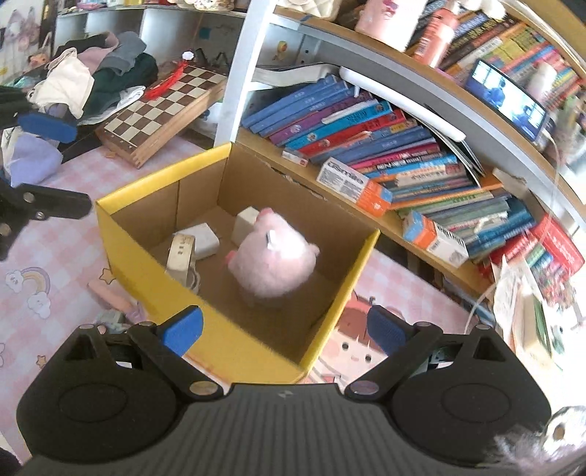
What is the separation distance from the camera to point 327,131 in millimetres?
505

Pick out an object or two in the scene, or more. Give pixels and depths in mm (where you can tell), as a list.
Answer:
- yellow cardboard box [136, 238]
- white adapter [203, 236]: 347 mm
- pale block [244, 223]: 360 mm
- pink plush pig [275, 256]: 247 mm
- chessboard [161, 106]: 449 mm

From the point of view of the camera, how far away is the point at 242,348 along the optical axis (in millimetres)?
190

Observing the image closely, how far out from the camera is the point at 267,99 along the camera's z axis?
538 mm

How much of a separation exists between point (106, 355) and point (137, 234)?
0.854 feet

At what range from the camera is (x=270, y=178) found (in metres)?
0.36

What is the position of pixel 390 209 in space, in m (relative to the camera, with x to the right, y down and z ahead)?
(0.217, -0.070, 0.528)

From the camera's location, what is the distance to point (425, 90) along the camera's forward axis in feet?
1.60

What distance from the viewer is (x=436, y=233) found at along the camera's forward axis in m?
0.46

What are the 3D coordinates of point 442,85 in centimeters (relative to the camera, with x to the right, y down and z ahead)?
(24.5, -24.4, 31.6)

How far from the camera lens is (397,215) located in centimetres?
52.6

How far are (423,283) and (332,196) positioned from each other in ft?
0.80

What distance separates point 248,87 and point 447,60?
36.5 cm

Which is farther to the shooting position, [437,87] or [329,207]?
[437,87]

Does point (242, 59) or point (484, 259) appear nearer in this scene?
point (242, 59)

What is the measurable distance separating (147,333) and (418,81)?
55.5cm

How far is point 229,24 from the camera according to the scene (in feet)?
2.06
